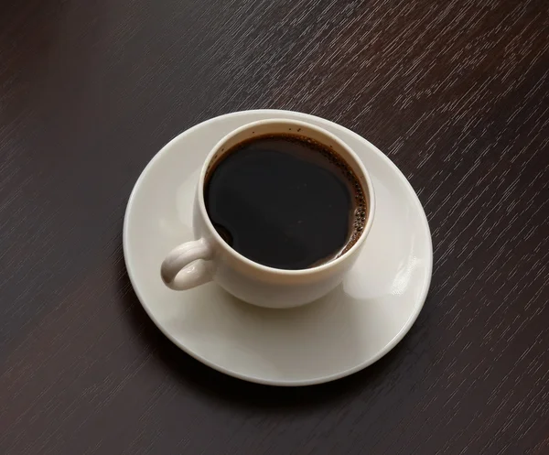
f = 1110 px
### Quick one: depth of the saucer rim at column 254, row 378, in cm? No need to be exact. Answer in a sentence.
In this image, the depth of the saucer rim at column 254, row 378 is roughly 51 cm.

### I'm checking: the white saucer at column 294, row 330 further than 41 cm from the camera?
Yes.

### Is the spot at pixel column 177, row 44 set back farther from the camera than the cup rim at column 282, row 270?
Yes.

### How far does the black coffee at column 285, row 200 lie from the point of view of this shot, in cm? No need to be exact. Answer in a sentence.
From where the picture was taken, the black coffee at column 285, row 200 is about 53 cm away.

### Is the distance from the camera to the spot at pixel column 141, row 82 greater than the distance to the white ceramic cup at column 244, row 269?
Yes.

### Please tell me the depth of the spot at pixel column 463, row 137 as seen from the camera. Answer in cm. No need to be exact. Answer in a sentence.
By my estimate, the spot at pixel column 463, row 137 is 60 cm from the camera.

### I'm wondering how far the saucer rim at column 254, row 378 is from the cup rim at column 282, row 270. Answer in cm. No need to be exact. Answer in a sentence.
The estimated distance from the saucer rim at column 254, row 378 to the cup rim at column 282, row 270 is 6 cm.

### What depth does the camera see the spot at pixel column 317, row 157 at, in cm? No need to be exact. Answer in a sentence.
The depth of the spot at pixel column 317, row 157 is 53 cm.

